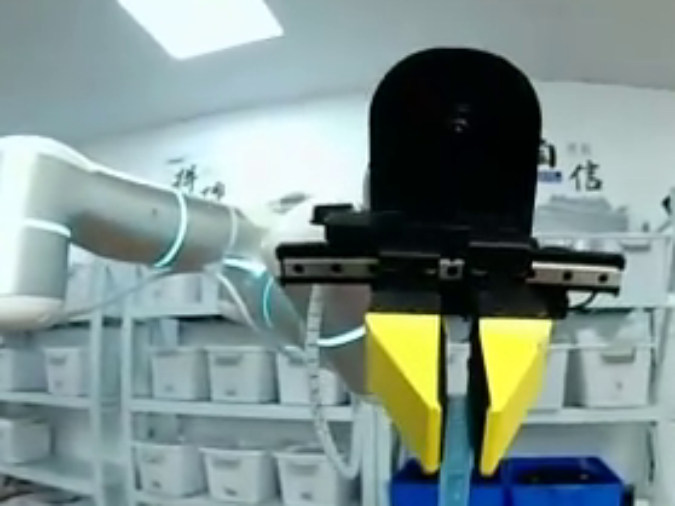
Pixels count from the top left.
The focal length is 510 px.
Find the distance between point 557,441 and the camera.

Looks like 81.4 inches.

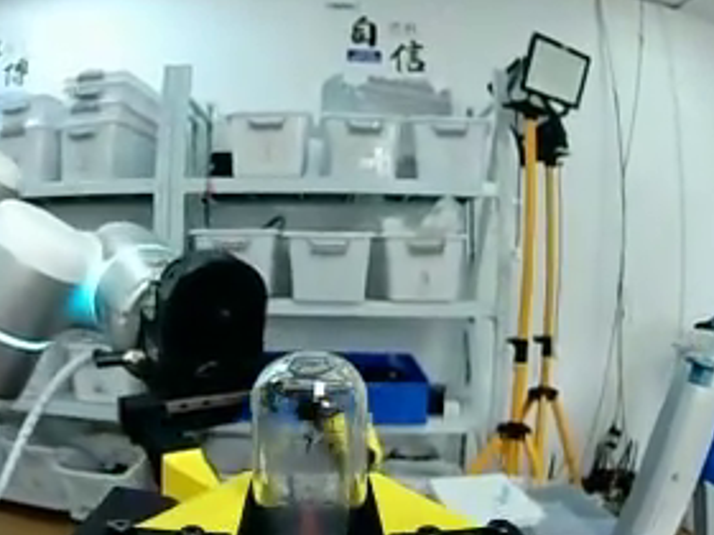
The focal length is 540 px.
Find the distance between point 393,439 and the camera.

Looks like 87.6 inches.

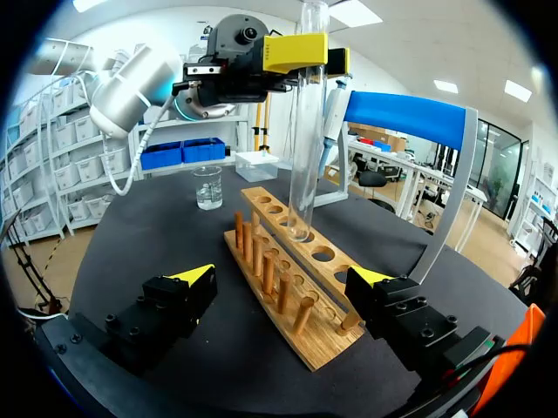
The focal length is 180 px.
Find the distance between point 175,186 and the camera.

Looks like 19.2 inches.

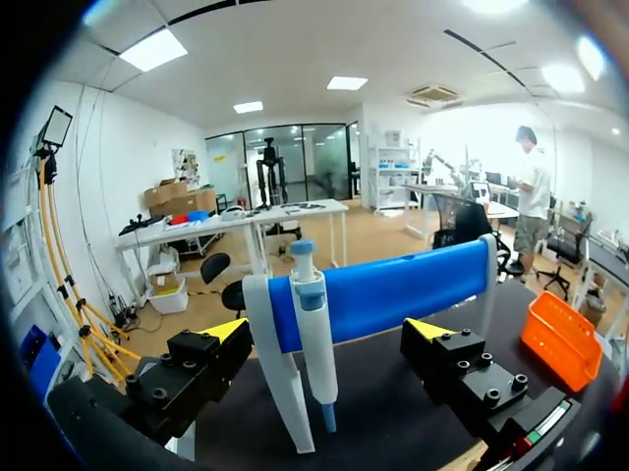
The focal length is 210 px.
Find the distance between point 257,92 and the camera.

Looks like 112.9 inches.

